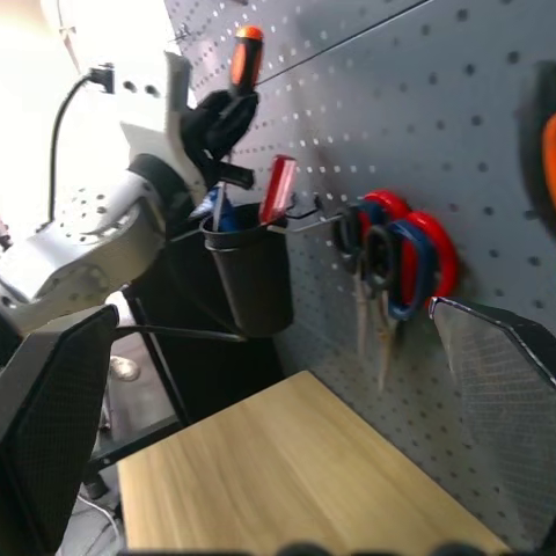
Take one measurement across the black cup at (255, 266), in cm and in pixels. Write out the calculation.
Actual size: about 12.2 cm
Edge pixels: (234, 213), (280, 330)
Size in pixels = sqrt((280 - 234)^2 + (330 - 213)^2) = 126 px
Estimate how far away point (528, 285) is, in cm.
23.1
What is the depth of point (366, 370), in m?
0.460
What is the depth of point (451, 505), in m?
0.391
